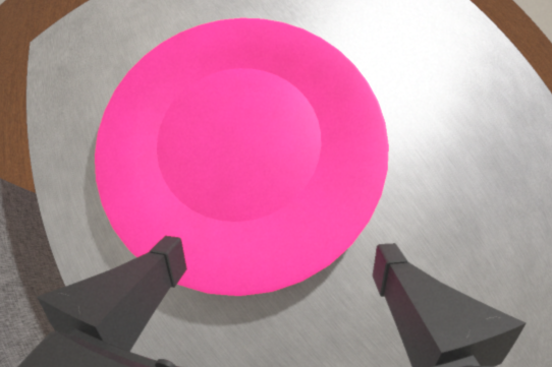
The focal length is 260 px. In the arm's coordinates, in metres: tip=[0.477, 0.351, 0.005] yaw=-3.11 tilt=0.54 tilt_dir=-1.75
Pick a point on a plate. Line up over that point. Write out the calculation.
Plate: at (242, 154)
Where the gripper would land: (273, 257)
Offset right in the image ≈ -0.026 m
Offset up in the image ≈ 0.075 m
Image right, in the arm's axes = (cos(yaw), sin(yaw)) = (cos(-3.11), sin(-3.11)) = (-1.000, -0.032)
Image up, in the arm's axes = (-sin(yaw), cos(yaw)) = (0.032, -1.000)
Move = offset right × image right + offset up × image up = -0.026 × (-1.000, -0.032) + 0.075 × (0.032, -1.000) = (0.028, -0.074) m
Goal = tip + move = (0.477, 0.351) + (0.028, -0.074) = (0.505, 0.277) m
Length of the move = √(0.028² + (-0.074)²) = 0.079 m
Lined up already (within 0.02 m)? 0.079 ≥ 0.02, so no
